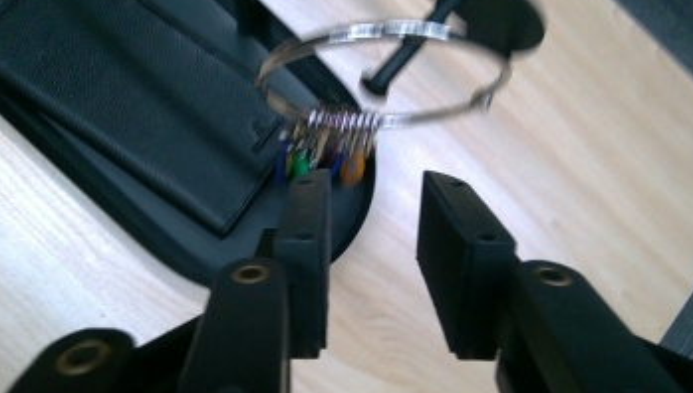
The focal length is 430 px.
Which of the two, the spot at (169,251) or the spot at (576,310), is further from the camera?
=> The spot at (169,251), I'd say.
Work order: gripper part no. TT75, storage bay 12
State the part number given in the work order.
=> The part number is TT75.
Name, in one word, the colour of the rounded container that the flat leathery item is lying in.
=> Black
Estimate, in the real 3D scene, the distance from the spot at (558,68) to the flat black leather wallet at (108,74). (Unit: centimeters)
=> About 31.9 centimeters apart.
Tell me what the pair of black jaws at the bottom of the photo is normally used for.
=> They are used for gripping and picking up objects.
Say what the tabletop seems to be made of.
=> Light-coloured wood or wood laminate
